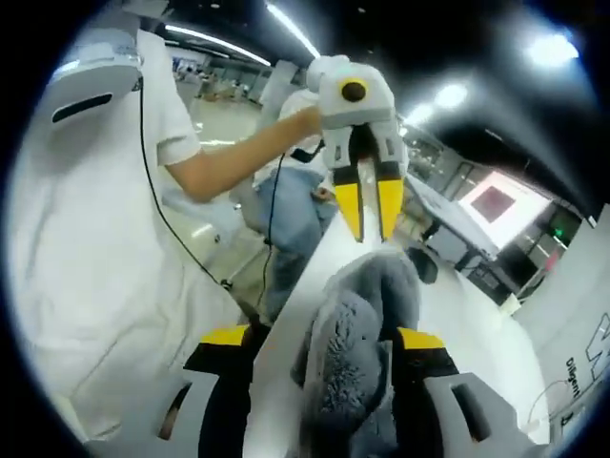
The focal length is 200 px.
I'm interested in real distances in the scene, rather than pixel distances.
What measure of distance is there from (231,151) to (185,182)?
10.4 cm

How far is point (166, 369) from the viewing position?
0.449 feet

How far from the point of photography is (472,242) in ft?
1.14

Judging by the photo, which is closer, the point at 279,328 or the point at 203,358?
the point at 203,358

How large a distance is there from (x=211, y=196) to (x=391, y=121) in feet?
1.06

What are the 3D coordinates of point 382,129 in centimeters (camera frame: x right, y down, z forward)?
(6.7, -10.9, 17.5)

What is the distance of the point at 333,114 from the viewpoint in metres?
0.17

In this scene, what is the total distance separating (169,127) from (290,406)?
15.54 inches

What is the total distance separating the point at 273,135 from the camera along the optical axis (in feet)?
0.94

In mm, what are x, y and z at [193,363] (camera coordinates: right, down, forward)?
(-51, 52, 61)

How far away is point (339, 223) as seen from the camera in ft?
1.26

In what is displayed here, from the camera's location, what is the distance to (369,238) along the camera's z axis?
396mm

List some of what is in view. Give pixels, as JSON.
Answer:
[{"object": "towel", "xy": [357, 353]}]

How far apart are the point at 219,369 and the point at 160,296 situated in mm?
194

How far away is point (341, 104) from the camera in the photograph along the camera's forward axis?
16.5cm

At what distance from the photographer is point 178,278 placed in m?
0.23

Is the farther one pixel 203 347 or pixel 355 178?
pixel 355 178
